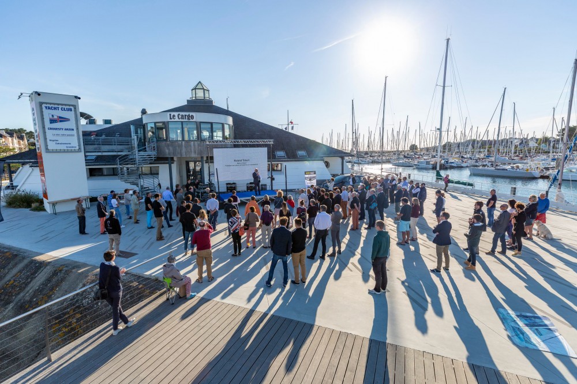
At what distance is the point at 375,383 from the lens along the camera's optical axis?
3977 millimetres

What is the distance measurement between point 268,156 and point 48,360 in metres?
21.7

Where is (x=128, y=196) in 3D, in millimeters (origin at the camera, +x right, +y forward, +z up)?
(-8492, 14148, -230)

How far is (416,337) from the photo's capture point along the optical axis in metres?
4.99

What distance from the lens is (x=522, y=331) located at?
5.11 metres

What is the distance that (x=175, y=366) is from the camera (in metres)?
4.36

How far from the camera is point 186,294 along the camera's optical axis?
6.48 meters

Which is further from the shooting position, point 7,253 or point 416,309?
point 7,253

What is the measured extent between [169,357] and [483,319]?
6144mm

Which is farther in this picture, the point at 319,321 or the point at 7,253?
the point at 7,253

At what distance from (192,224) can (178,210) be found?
3.09m

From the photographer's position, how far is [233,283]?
283 inches

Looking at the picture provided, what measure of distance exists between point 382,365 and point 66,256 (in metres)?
11.0

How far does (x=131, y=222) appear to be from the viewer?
13.6 m

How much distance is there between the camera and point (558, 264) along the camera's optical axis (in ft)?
26.6

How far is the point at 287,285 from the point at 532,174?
191 ft

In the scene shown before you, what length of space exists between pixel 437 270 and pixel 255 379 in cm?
605

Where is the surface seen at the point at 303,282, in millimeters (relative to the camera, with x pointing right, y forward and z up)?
(411, 7164, -2440)

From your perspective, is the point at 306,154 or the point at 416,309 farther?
the point at 306,154

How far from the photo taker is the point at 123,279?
8.02m

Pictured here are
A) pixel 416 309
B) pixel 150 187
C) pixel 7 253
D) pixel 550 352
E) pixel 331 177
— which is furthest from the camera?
pixel 331 177

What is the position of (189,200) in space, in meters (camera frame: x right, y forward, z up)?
(-4.40, 11.88, -0.37)

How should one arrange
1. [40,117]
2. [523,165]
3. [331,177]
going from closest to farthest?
[40,117] < [331,177] < [523,165]
